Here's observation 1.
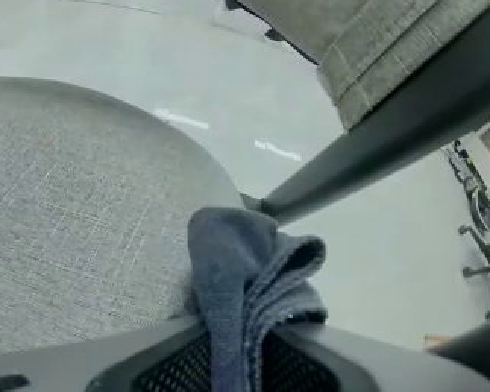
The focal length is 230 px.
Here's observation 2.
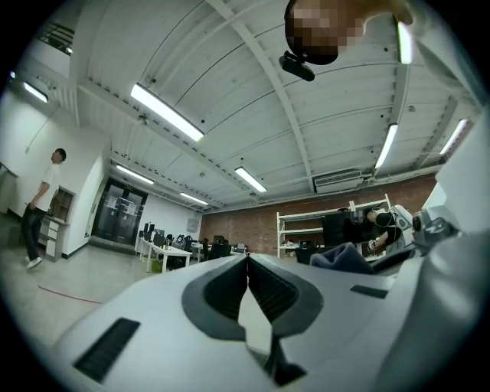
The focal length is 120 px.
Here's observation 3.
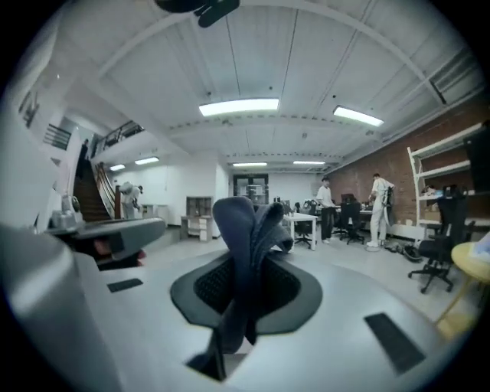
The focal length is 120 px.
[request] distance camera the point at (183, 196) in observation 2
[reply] Around 438.9 centimeters.
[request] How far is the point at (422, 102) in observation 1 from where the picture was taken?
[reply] It's 7.7 centimeters away.
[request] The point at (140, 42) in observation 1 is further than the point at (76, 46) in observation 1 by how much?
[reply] Approximately 17.8 centimeters.
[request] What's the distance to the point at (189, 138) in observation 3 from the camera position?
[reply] Its depth is about 292.6 centimeters.
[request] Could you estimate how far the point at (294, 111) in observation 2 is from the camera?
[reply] 145.6 centimeters.
